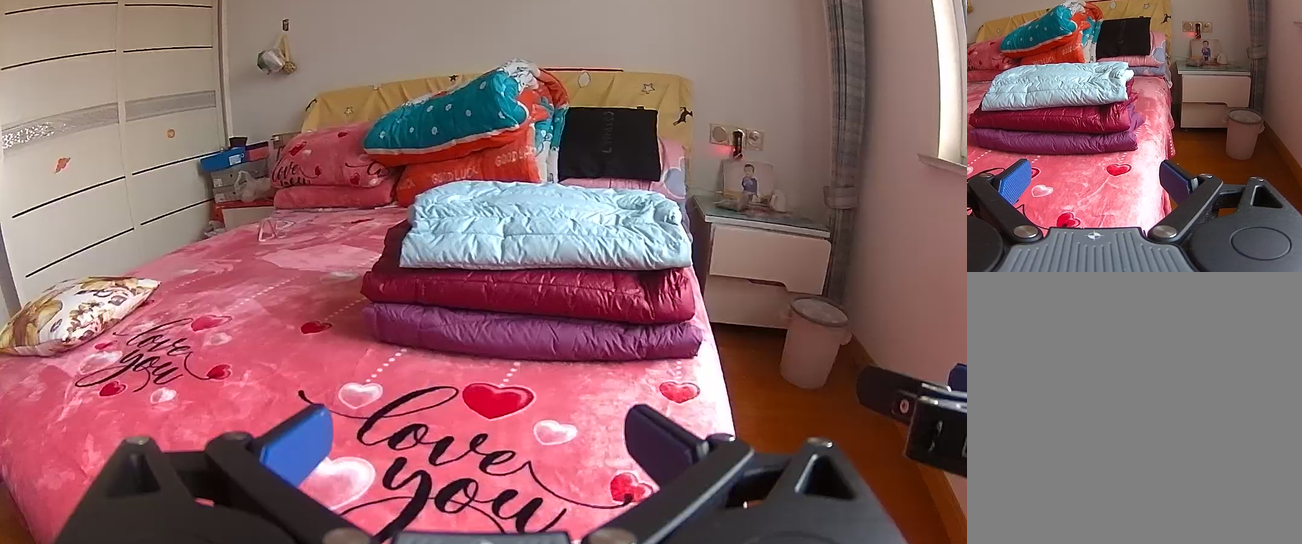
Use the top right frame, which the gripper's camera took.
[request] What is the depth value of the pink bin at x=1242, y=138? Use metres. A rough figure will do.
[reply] 1.3 metres.
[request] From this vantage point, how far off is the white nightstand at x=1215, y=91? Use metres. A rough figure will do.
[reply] 1.5 metres.
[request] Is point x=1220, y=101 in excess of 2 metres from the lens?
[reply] Nope.
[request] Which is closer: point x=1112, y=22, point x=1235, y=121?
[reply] Point x=1235, y=121.
